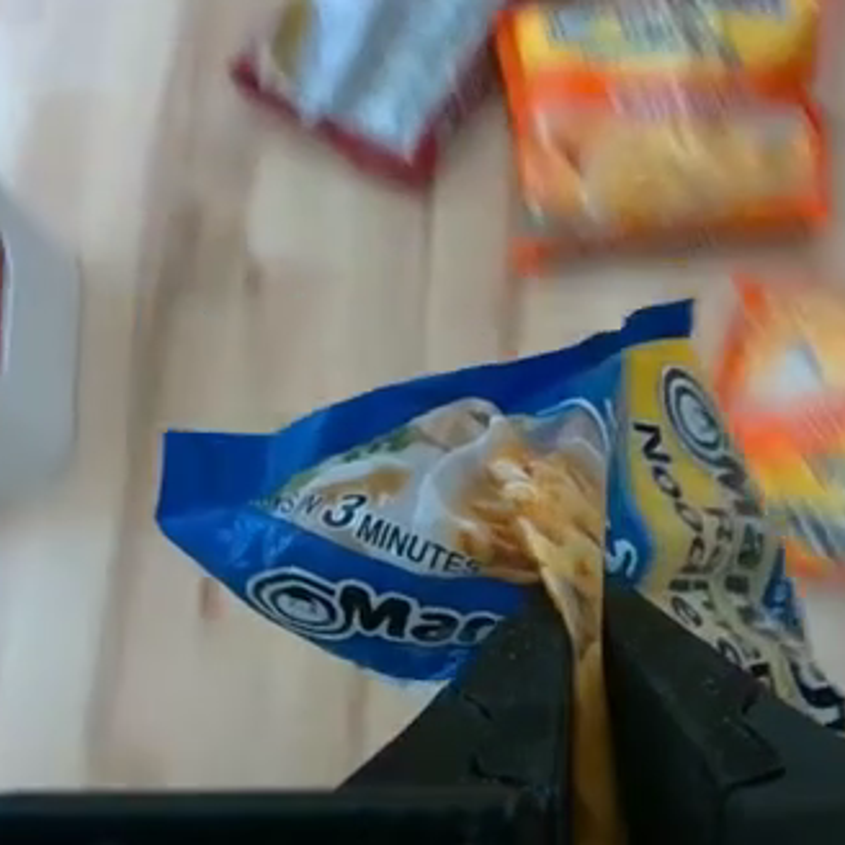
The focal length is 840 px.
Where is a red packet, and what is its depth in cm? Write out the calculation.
Position in the image: (374, 68)
Edge pixels: (248, 92), (488, 92)
Size in the image = 488 - 248 = 240 px
True size ~ 11.3 cm
Distance = focal length * true size / size in the image = 840 * 11.3 / 240 = 39.5 cm
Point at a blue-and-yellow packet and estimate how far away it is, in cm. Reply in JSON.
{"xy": [501, 477], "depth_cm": 11.3}
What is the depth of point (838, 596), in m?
0.311
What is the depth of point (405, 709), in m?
0.326
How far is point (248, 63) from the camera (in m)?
0.386
